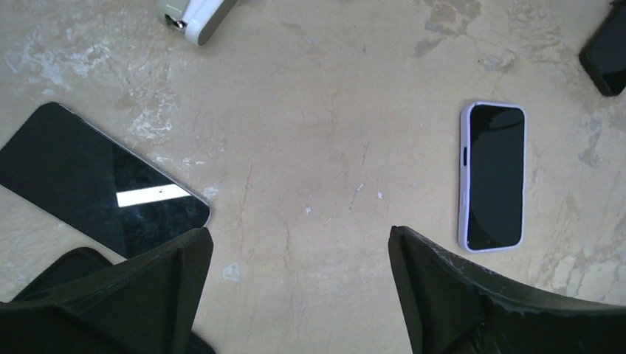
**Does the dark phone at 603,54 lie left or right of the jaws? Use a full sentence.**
In the photo, the dark phone at 603,54 is found to the right of the gripper.

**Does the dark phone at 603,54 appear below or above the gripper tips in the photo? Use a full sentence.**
The dark phone at 603,54 appears above the gripper tips in the photo.

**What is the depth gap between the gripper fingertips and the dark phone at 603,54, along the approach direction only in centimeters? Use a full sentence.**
The along-axis distance from the fingertips to the dark phone at 603,54 works out to 25.9 cm.

